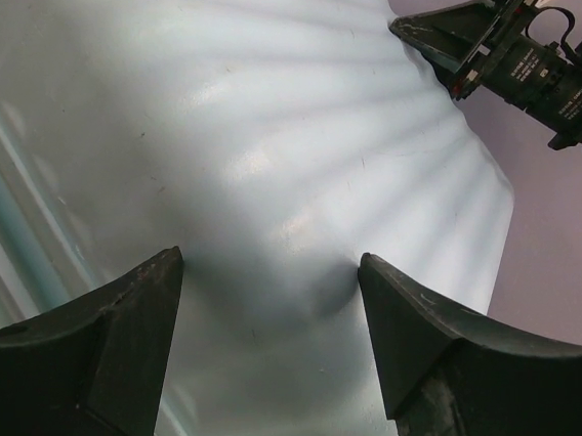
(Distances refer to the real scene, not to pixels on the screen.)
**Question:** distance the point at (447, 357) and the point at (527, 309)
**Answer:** 59.7 cm

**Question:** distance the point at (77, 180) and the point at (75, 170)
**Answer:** 0.4 cm

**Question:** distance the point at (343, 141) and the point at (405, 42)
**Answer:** 23.8 cm

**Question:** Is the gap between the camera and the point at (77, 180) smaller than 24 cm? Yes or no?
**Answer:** yes

